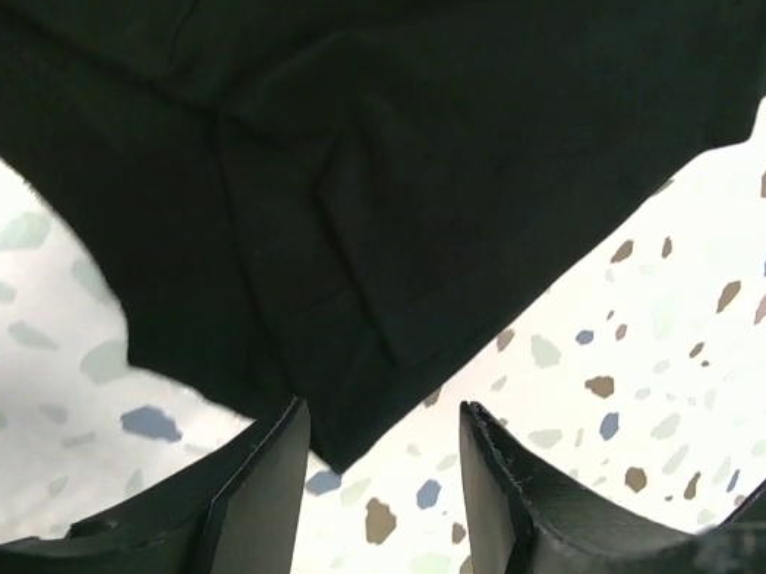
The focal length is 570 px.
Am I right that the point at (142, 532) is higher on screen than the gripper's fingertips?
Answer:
no
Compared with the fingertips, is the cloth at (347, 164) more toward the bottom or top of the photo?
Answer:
top
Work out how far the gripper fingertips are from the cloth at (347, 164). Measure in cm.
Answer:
around 8.5 cm
